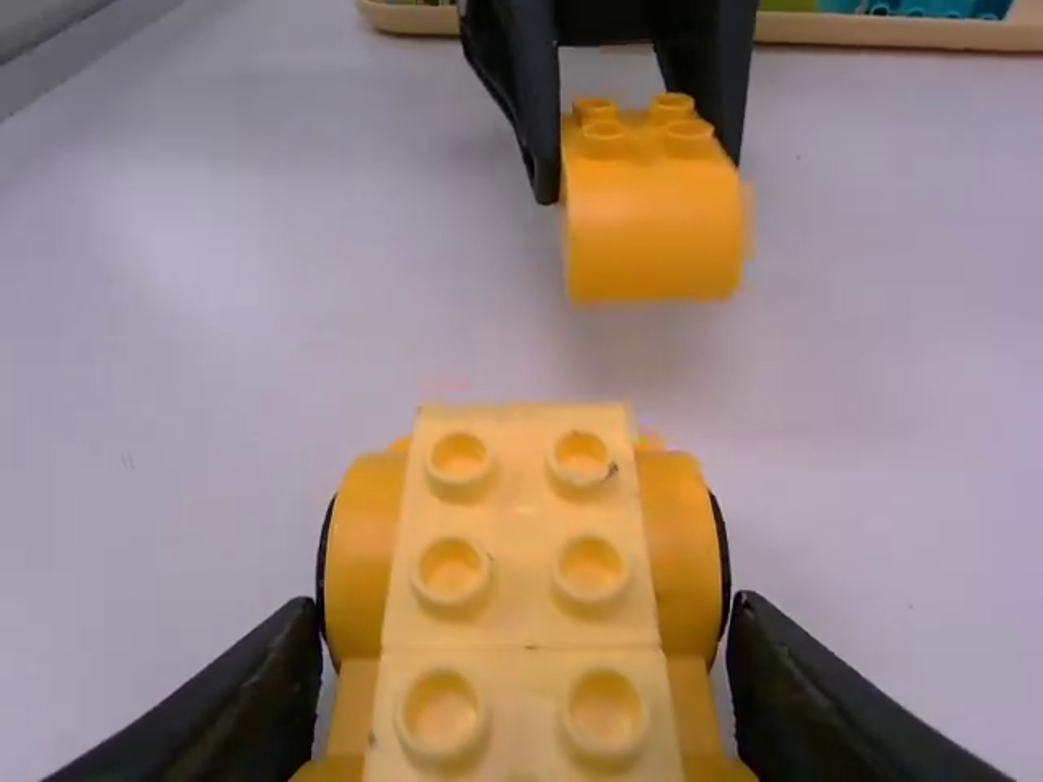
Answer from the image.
Edge to edge, how wide is the yellow block at (654,199)?
(1) 3.2 centimeters
(2) 1.4 centimeters
(3) 0.3 centimeters
(4) 0.7 centimeters
Answer: (1)
